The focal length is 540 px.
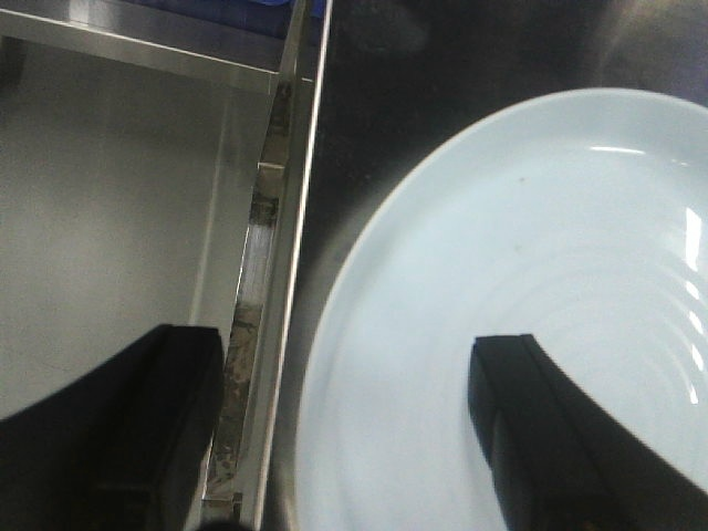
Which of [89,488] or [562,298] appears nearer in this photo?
[89,488]

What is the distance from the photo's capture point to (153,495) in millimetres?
73

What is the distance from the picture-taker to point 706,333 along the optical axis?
173 millimetres

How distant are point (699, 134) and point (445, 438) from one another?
4.69 inches

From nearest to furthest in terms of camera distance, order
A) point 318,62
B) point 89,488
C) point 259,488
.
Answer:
point 89,488
point 259,488
point 318,62

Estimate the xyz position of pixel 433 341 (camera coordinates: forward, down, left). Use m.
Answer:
(0.151, 0.028, -0.026)

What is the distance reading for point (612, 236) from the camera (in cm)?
16.9

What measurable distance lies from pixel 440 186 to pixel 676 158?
0.08 metres

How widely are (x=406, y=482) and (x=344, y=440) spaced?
21 mm

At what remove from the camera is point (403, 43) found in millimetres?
162

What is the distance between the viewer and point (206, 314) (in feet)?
3.02

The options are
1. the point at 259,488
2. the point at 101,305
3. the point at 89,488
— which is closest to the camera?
the point at 89,488

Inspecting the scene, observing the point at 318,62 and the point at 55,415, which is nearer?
the point at 55,415

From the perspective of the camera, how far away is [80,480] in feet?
0.23

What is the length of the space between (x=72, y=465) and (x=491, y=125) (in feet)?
0.40

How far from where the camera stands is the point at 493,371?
104mm

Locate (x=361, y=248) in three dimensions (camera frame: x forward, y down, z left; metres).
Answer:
(0.131, 0.002, -0.005)

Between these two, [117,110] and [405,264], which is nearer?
[405,264]

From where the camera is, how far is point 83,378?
9.1cm

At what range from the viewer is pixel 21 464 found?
0.230 ft

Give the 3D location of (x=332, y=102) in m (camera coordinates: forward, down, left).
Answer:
(0.154, -0.039, 0.002)

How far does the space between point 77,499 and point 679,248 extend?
0.584 feet

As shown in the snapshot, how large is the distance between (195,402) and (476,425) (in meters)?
0.06
